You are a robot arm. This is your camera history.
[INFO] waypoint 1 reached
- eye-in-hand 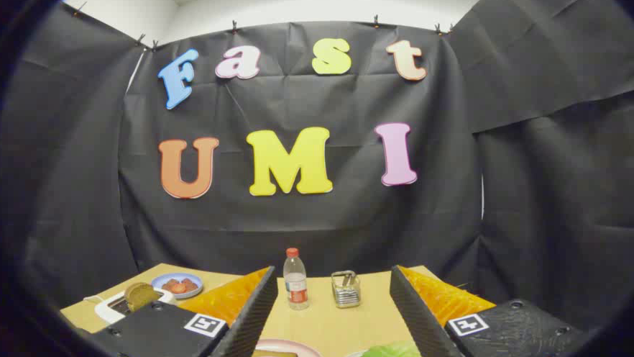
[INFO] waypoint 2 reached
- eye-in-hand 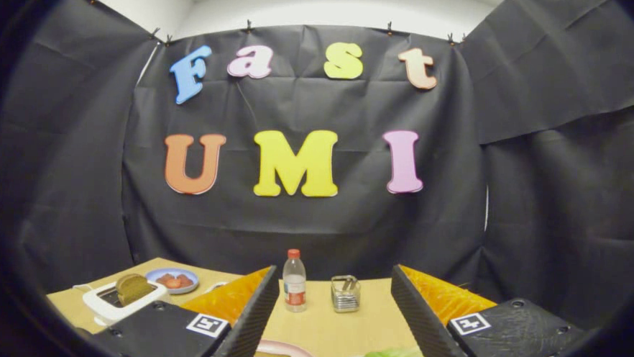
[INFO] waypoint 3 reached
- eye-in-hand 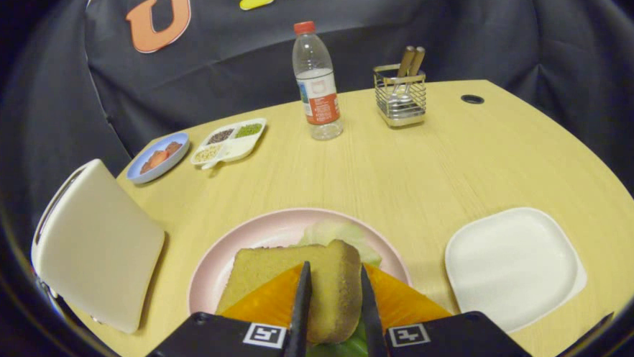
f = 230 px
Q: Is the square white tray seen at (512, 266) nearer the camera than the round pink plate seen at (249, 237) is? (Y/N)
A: Y
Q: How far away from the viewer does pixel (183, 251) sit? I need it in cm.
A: 26.1 cm
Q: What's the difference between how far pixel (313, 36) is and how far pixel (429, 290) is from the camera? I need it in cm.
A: 13.4 cm
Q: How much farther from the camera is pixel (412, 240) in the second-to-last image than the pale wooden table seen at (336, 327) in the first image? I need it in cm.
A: 46.4 cm
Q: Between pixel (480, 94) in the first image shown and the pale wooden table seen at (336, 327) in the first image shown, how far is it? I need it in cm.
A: 119.4 cm
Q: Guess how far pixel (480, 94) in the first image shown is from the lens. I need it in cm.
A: 80.8 cm
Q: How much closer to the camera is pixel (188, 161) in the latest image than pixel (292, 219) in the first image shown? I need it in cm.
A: 49.6 cm
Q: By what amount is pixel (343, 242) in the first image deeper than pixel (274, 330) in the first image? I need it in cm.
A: 48.7 cm
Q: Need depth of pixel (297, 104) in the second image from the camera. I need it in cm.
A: 98.7 cm
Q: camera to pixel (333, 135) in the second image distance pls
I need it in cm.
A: 97.9 cm
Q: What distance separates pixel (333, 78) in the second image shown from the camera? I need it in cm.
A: 99.1 cm
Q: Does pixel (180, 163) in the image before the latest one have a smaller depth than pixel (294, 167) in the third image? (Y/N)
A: N
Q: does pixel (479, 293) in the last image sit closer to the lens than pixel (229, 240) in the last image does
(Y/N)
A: Y
